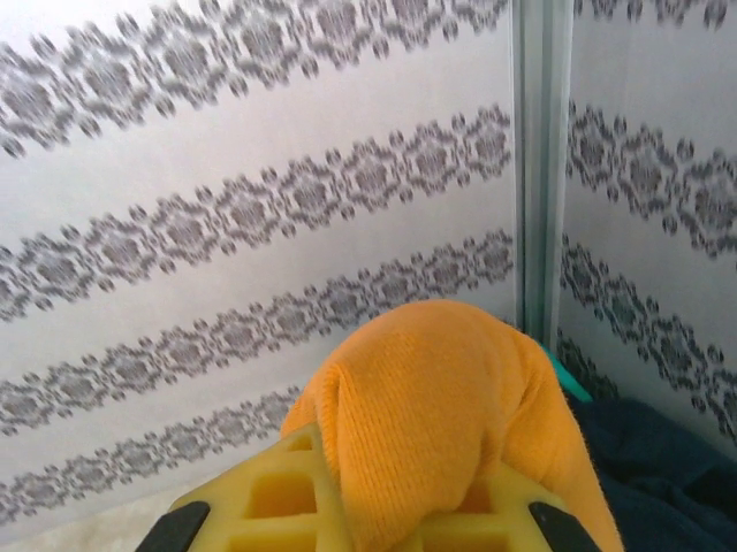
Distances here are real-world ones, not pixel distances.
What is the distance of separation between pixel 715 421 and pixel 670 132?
22.2cm

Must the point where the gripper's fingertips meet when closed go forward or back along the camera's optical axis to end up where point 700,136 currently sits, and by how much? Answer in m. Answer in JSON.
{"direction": "forward", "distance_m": 0.180}

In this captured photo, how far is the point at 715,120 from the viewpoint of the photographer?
26.1 cm

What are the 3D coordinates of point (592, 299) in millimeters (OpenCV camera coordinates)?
(226, 19, 455)

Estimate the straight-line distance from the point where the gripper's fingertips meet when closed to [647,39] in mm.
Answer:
324

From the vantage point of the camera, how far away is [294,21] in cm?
34.4

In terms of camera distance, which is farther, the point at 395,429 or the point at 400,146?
the point at 400,146

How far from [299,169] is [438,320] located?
14.02 inches

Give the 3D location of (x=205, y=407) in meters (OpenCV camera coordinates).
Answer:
(-0.193, 0.150, 0.533)

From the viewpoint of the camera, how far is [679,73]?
273 millimetres

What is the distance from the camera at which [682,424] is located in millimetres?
382

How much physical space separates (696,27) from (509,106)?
175mm

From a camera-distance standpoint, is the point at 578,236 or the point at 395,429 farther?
the point at 578,236

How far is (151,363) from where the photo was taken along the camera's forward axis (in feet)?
1.583

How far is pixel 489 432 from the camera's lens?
6.8 centimetres

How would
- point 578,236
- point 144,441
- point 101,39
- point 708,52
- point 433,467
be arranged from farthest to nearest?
1. point 144,441
2. point 578,236
3. point 101,39
4. point 708,52
5. point 433,467

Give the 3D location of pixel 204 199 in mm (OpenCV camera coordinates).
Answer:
(-146, -73, 402)

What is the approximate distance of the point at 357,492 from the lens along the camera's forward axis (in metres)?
0.061

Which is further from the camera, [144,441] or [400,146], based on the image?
[144,441]

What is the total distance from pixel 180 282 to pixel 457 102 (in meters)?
0.311

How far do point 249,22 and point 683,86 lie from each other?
299mm

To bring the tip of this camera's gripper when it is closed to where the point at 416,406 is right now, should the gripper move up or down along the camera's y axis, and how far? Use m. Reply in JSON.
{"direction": "up", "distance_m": 0.018}

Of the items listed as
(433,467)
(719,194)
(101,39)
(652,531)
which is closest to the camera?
(433,467)

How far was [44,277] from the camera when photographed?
1.331 feet

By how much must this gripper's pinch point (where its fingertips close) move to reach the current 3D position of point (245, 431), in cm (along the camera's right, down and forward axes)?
(-15.6, 15.5, 47.7)

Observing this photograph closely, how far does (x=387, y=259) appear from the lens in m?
0.481

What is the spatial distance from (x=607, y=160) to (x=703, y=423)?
22.4 centimetres
